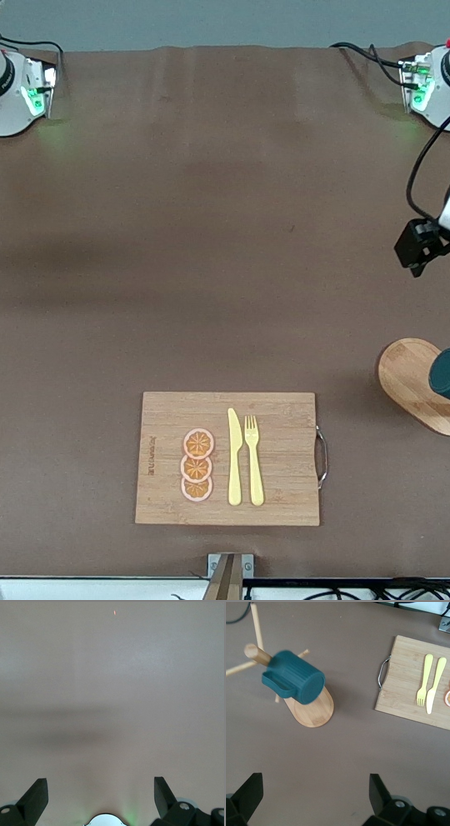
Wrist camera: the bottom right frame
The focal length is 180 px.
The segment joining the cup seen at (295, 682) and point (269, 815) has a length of 52.9 cm.
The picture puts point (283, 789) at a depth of 60.9 cm.
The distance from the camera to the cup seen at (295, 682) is 33.4 cm.
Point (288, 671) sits 34.1 cm from the camera.
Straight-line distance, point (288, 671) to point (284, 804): 48.7 cm.
